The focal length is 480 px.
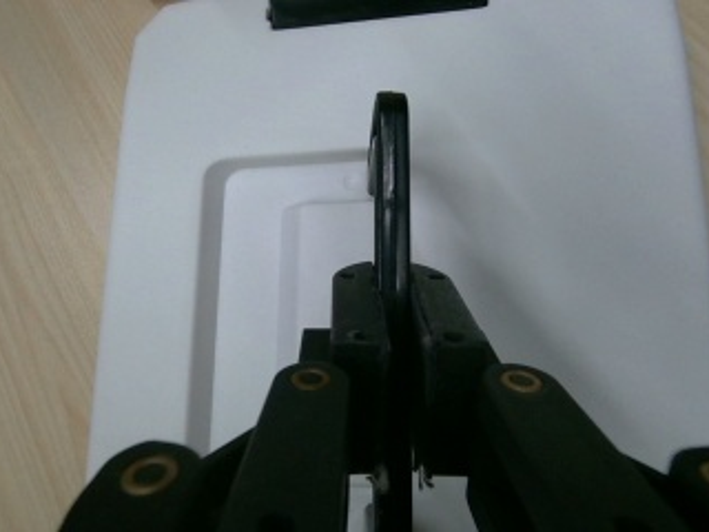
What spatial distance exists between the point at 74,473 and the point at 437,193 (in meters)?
0.160

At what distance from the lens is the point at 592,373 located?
13.5cm

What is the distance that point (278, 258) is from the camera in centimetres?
13.9

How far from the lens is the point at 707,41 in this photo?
0.162m

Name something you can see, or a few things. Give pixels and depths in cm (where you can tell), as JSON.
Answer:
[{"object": "black latch", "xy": [373, 9]}, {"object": "thin black handle", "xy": [393, 167], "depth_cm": 9.1}]

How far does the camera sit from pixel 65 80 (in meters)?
0.200

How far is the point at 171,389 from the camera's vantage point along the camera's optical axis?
0.440 feet

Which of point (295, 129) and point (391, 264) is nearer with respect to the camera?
point (391, 264)

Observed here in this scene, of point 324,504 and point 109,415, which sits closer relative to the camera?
point 324,504

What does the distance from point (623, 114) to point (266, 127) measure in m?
0.106

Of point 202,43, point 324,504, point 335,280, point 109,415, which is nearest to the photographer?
point 324,504

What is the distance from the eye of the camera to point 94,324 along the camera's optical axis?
178 mm

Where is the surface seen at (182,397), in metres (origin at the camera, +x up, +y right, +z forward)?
(-0.036, -0.047, 0.131)

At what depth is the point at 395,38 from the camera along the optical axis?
14.9cm

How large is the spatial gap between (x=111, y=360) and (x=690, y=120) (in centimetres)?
18.5

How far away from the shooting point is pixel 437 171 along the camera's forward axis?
13.9cm

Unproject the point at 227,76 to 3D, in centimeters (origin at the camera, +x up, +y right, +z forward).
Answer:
(6.2, -4.2, 15.6)

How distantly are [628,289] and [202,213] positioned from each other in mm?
127
